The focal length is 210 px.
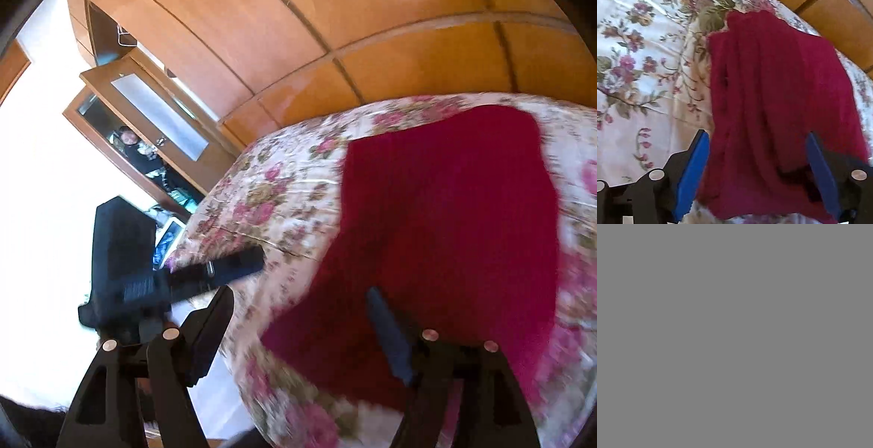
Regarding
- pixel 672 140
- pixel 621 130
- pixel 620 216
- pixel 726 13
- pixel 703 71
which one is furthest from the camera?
pixel 726 13

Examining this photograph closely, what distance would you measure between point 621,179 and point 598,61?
0.110m

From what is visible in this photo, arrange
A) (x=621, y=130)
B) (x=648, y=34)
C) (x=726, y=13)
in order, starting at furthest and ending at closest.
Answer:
(x=726, y=13) > (x=648, y=34) > (x=621, y=130)

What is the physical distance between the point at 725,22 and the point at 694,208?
0.256 metres

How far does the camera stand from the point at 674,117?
0.200 m

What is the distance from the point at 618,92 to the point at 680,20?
0.435 feet

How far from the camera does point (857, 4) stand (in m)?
0.465

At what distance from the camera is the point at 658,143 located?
17.8 cm

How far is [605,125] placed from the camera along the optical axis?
153 mm

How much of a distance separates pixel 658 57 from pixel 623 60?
0.041 metres

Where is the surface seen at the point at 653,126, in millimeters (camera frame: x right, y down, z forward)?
(-74, 15, 182)

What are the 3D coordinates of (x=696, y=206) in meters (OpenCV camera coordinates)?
(-0.035, 0.084, 0.171)

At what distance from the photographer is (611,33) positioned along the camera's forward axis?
18.4cm

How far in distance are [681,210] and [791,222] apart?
0.183 m

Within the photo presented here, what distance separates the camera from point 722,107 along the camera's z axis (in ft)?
0.727

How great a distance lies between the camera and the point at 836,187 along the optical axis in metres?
0.073

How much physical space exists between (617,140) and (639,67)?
3.13 inches

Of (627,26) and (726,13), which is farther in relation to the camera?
(726,13)

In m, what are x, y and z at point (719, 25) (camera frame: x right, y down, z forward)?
(-0.025, -0.126, 0.289)

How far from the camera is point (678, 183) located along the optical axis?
3.45 inches

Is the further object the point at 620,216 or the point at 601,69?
the point at 601,69

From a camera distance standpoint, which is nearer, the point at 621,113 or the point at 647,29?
the point at 621,113

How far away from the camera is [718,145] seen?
204 millimetres
